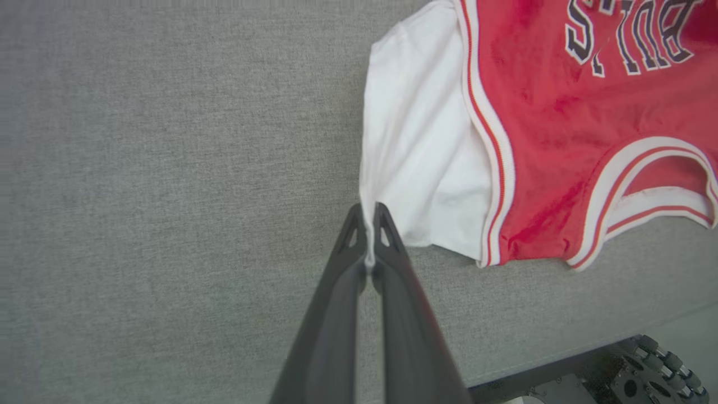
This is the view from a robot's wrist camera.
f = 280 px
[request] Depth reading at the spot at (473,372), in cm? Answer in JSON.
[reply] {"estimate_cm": 17.1}
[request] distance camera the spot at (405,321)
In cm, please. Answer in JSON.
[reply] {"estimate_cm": 6.3}
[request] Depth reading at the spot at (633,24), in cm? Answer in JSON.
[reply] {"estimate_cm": 19.6}
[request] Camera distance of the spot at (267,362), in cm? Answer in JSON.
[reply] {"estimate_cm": 15.1}
